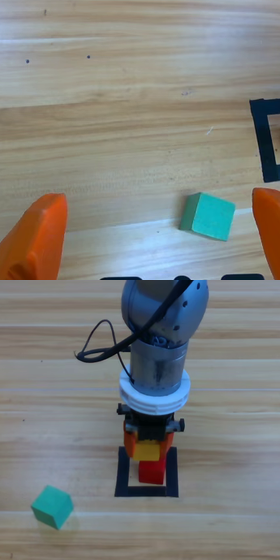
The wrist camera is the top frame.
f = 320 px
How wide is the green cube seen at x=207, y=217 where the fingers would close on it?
Probably around 4.2 centimeters.
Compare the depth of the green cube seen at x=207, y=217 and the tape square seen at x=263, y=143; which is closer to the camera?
The green cube.
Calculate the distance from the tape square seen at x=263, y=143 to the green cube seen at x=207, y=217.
~13.5 centimeters
